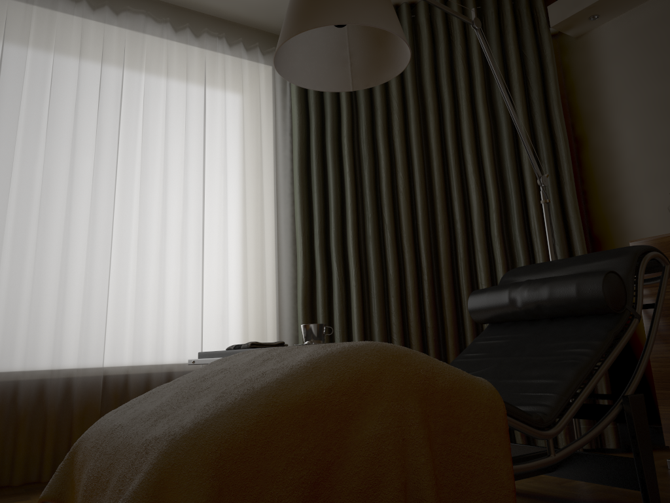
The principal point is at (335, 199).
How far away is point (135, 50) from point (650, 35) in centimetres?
265

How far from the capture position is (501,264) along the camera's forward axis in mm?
2959

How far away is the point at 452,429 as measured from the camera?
1.24 m

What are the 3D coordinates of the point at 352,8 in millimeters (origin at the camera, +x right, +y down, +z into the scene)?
(53, -564, 1711)

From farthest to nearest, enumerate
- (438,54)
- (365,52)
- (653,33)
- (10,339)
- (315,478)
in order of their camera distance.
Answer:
(438,54)
(653,33)
(10,339)
(365,52)
(315,478)

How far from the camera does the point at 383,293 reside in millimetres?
3028

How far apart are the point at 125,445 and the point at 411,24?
2.87 meters

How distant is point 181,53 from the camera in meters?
3.21

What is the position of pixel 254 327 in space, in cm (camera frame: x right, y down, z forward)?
(-42, 68, 306)

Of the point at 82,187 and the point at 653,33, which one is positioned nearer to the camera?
the point at 82,187

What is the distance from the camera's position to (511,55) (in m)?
3.23

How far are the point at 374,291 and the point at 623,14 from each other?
1.98 metres

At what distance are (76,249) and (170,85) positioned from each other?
100 centimetres

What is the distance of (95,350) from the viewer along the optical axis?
2.58m

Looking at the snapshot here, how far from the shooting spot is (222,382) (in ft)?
4.02

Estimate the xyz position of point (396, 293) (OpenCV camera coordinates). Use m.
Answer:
(0.32, 0.49, 3.00)

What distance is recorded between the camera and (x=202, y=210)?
9.88 feet

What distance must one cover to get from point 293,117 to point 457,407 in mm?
2408

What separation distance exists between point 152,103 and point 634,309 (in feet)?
7.88

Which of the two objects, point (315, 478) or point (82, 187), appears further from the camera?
point (82, 187)

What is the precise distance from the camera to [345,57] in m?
2.11

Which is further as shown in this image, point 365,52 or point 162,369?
point 162,369

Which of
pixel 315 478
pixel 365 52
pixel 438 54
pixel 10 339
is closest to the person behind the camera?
pixel 315 478
